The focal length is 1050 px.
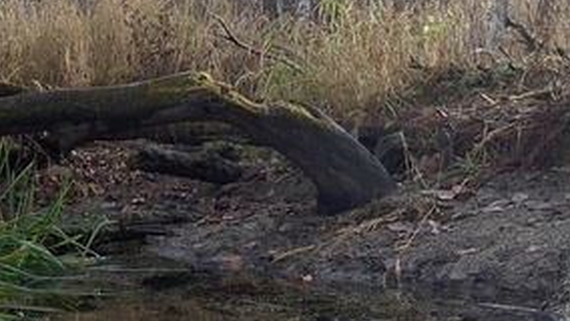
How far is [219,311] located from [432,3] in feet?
13.0

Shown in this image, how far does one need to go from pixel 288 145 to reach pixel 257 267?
67cm

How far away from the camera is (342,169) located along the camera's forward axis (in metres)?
5.53

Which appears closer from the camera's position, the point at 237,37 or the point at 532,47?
the point at 532,47

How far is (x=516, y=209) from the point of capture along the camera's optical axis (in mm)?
4941

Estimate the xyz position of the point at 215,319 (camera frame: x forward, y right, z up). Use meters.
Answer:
(3.90, -0.25, -0.59)

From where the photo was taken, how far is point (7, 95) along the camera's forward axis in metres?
5.99

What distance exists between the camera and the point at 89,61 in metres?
7.38

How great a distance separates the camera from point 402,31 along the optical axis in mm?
6951

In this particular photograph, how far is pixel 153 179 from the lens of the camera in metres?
7.03

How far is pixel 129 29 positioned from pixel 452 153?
9.09 ft

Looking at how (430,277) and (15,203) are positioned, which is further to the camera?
(15,203)

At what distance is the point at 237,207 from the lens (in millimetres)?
6175

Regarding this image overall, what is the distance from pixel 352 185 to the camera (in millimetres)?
5519

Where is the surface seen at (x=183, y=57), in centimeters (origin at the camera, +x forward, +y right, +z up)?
(746, -71, 73)

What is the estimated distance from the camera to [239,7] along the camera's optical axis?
8641 millimetres

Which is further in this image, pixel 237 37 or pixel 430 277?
pixel 237 37

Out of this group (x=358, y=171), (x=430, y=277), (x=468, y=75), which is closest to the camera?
(x=430, y=277)

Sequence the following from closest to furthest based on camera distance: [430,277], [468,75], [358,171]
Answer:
[430,277], [358,171], [468,75]

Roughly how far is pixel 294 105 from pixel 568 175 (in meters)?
1.47

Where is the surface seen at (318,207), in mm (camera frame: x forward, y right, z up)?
(5653, 181, -255)

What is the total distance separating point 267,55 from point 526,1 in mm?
1816

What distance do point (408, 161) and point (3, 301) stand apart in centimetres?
265
